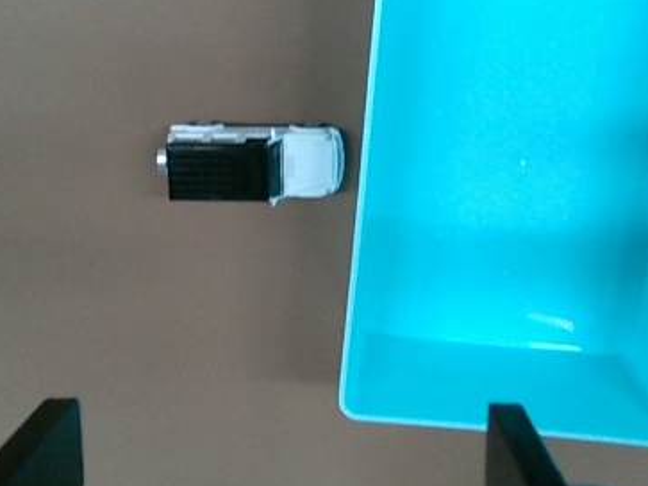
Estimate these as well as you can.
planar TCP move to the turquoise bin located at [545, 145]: Right: 159 millimeters, up: 36 millimeters.
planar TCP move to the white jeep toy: Left: 40 millimeters, up: 26 millimeters.
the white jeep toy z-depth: 440 millimeters.
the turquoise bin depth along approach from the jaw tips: 321 millimeters.
